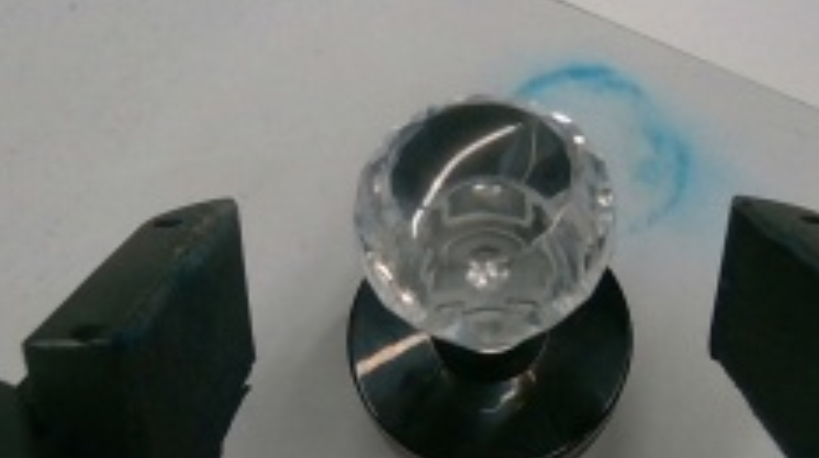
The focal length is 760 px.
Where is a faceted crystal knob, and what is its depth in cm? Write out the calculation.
Position in the image: (484, 187)
Edge pixels: (380, 300), (585, 147)
Span in the image = sqrt((585 - 380)**2 + (300 - 147)**2) = 256 px
True span ~ 3.4 cm
Depth = focal length * true span / span in the image = 760 * 3.4 / 256 = 10.1 cm
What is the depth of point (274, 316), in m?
0.167
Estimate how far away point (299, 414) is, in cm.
15.8
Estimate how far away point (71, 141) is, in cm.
19.0
